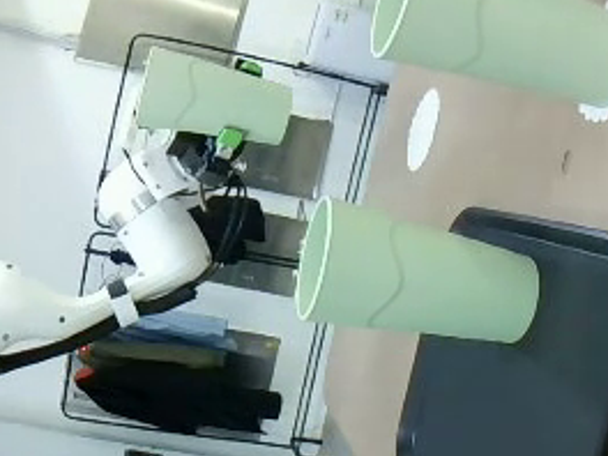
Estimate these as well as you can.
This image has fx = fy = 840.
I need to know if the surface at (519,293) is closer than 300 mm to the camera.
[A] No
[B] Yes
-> A
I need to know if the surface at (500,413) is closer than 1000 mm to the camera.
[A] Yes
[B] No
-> A
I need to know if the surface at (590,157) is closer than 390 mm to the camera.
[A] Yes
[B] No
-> B
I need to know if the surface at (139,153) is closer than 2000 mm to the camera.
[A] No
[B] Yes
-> B
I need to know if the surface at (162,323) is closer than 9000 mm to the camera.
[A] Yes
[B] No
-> A
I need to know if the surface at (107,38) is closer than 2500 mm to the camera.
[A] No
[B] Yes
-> A
